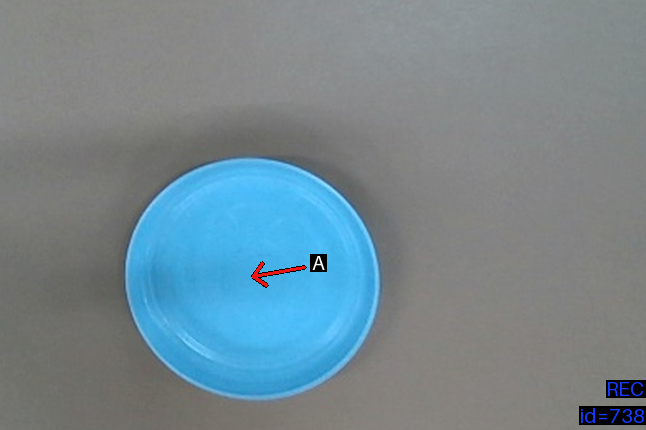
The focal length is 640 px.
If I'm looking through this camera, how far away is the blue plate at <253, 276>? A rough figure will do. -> 20 inches.
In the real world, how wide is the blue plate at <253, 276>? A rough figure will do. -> Something like 8 inches.
